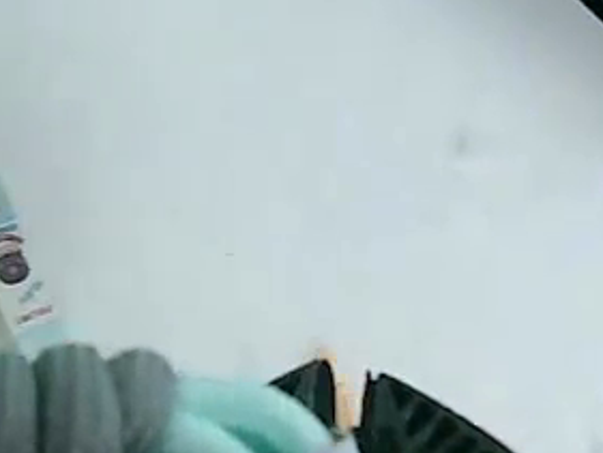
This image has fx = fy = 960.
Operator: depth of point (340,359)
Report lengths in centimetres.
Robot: 33.7 centimetres.
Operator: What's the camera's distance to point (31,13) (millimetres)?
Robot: I'd say 360 millimetres.
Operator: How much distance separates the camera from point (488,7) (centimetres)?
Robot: 41.9 centimetres or so.
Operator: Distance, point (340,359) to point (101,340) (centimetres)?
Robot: Around 8.0 centimetres.
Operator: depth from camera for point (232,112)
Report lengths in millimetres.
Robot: 366 millimetres, roughly.
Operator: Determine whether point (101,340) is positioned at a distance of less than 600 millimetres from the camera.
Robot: yes
